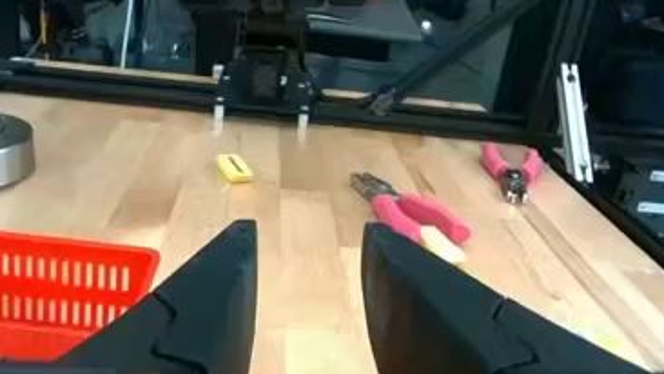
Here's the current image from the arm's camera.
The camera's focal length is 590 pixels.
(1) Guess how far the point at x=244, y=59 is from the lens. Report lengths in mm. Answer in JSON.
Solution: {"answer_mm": 730}
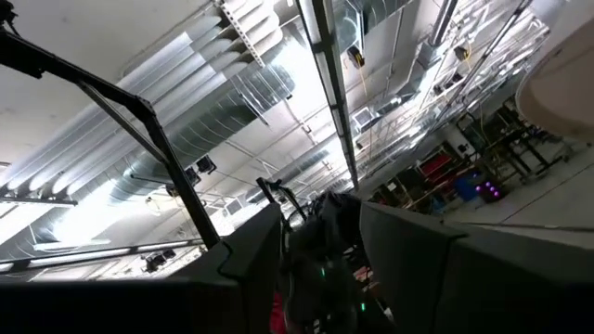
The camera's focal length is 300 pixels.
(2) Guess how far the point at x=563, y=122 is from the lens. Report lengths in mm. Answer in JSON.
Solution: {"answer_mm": 242}
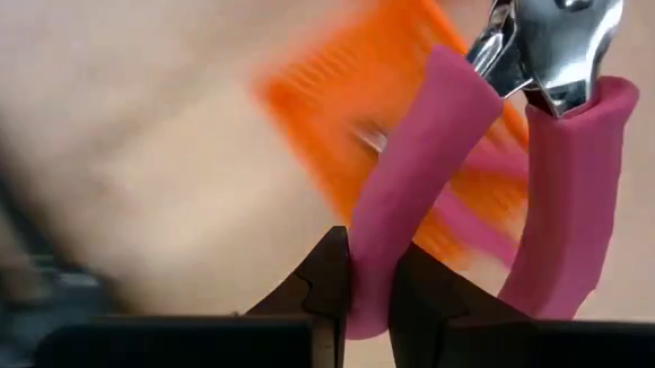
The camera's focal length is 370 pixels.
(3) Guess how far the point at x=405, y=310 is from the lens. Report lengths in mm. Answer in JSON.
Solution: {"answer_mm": 74}
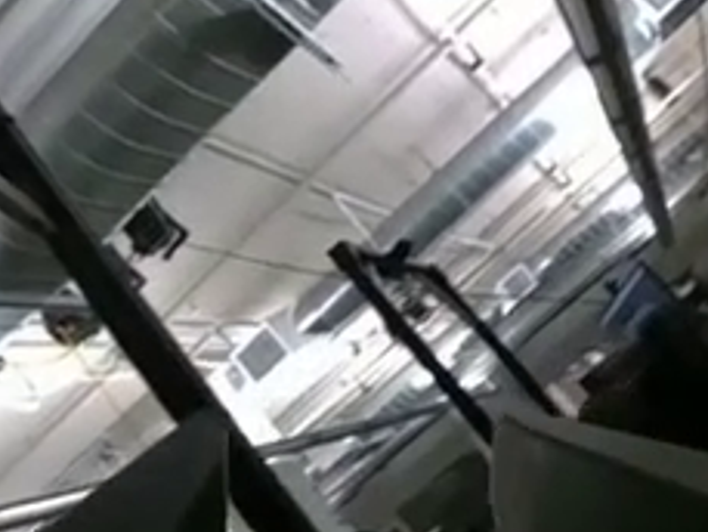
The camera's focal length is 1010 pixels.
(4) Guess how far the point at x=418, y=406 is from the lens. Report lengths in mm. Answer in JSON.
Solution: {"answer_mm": 5208}
